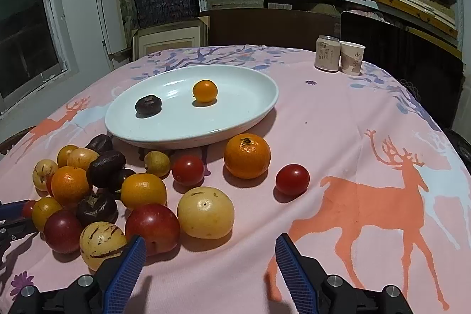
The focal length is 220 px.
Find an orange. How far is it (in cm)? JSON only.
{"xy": [246, 152], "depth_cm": 19.1}
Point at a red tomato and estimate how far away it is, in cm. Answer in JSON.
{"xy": [292, 179], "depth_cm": 17.7}
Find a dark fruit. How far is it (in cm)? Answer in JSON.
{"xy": [110, 162], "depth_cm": 19.8}
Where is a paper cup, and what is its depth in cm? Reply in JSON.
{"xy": [351, 51], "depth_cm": 39.0}
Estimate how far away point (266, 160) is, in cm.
19.5
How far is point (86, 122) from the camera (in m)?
0.346
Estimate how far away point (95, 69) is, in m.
1.285
